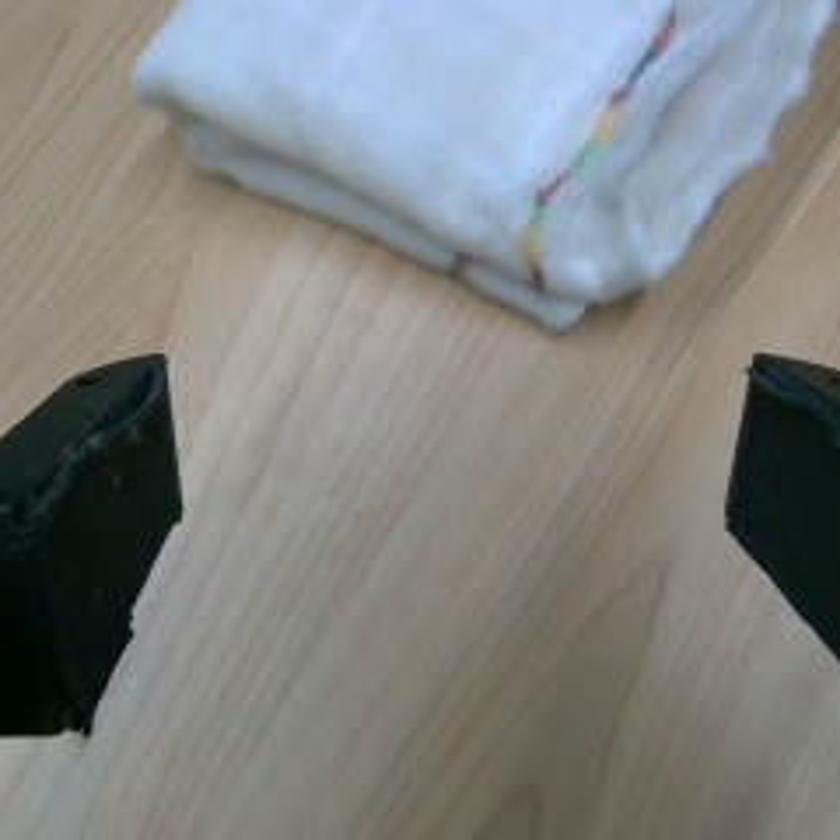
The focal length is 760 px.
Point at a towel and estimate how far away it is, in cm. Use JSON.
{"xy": [523, 134], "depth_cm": 16.3}
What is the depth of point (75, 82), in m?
0.23
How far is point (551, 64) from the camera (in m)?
0.17
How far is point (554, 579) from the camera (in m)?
0.15
